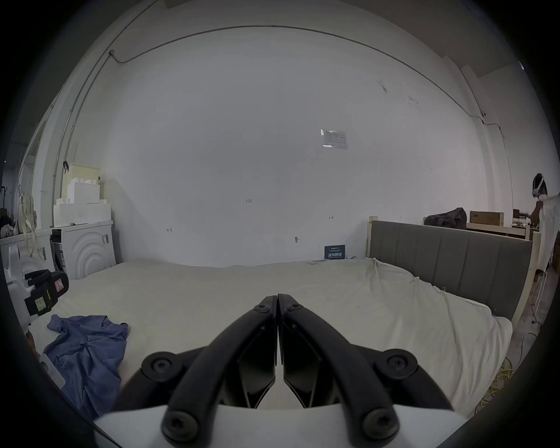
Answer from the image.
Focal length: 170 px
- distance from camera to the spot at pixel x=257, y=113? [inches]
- Roughly 43.3 in.
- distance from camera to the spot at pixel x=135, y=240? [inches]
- Roughly 42.3 in.
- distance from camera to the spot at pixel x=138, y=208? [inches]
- Roughly 41.8 in.
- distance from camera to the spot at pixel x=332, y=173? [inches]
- Roughly 47.0 in.
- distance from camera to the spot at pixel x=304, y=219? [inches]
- Roughly 47.2 in.
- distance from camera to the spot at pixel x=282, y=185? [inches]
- Roughly 45.9 in.
